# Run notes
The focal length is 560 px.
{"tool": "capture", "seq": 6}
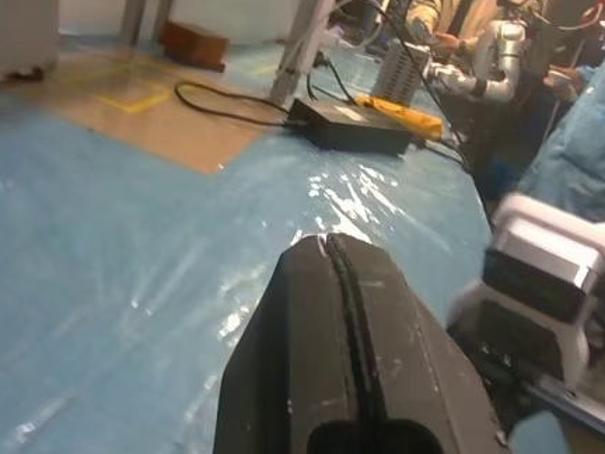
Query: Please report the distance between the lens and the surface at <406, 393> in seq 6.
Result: 0.065 metres
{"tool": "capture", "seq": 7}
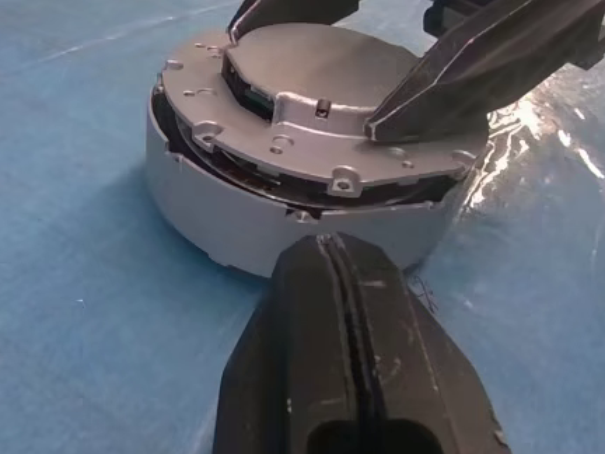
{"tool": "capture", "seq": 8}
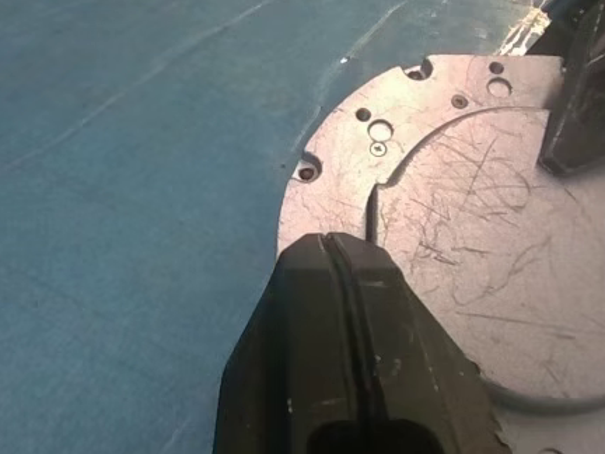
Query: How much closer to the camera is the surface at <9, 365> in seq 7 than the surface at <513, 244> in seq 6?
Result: 0.097 metres
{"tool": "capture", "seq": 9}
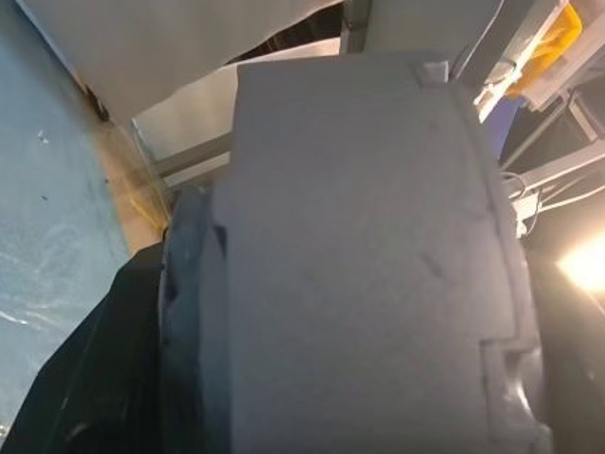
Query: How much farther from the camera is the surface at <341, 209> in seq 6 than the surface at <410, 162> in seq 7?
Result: 0.533 metres
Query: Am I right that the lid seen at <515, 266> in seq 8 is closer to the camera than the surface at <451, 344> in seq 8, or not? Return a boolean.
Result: False
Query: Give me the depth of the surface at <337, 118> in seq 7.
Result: 0.135 metres
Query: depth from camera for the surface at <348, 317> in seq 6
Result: 0.074 metres
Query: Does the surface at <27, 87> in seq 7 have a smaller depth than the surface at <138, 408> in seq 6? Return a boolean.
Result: True
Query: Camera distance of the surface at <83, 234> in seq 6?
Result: 0.445 metres
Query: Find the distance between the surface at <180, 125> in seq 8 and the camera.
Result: 0.193 metres
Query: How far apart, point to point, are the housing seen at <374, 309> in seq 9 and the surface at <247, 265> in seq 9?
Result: 0.015 metres
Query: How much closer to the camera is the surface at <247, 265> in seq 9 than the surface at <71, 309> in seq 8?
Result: 0.078 metres
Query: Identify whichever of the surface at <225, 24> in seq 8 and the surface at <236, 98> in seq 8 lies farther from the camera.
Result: The surface at <225, 24> in seq 8
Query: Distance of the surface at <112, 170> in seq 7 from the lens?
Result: 0.180 metres
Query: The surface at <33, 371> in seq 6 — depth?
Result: 0.302 metres
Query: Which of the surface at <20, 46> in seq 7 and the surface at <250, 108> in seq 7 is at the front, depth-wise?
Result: The surface at <250, 108> in seq 7
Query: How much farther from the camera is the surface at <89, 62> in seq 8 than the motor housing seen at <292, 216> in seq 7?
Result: 0.088 metres
